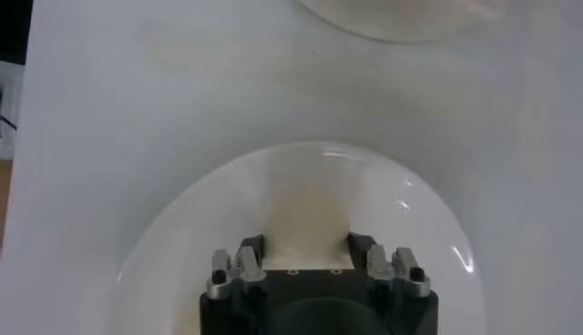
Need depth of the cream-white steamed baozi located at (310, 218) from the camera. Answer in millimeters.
239 millimeters
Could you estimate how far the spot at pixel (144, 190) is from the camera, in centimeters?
23.6 centimeters
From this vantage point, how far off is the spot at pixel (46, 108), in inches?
8.8 inches
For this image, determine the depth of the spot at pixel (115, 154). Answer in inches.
9.1 inches
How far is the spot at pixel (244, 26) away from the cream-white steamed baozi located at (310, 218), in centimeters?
16.9 centimeters
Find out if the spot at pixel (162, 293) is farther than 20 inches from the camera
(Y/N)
N
